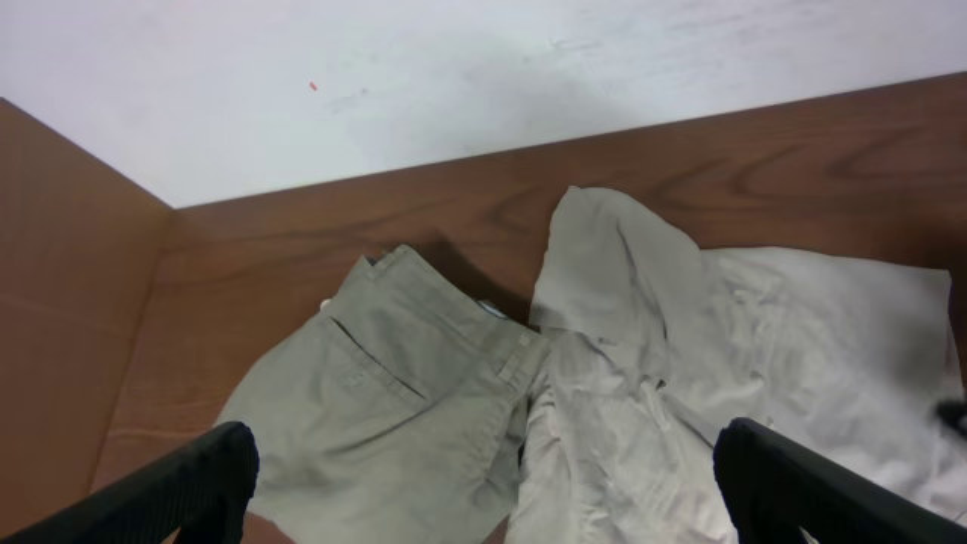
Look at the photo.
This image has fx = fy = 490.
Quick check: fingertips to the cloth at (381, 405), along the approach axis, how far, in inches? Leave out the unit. 10.2
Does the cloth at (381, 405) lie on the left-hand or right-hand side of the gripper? left
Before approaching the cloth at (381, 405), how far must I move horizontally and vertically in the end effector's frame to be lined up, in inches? left: 3.6, down: 8.6
